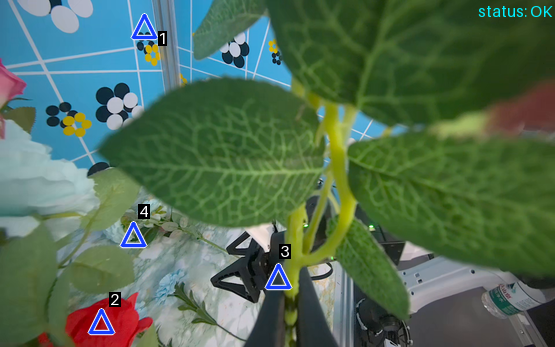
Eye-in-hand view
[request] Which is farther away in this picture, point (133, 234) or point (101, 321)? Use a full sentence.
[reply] When point (133, 234) and point (101, 321) are compared by camera distance, the farther is point (133, 234).
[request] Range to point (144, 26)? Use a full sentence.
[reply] Looking through the camera, point (144, 26) is about 506 millimetres away.
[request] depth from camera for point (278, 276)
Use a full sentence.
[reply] Point (278, 276) has a depth from the camera of 81 millimetres.
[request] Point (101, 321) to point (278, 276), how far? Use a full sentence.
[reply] A straight line from point (101, 321) to point (278, 276) would be 184 millimetres long.
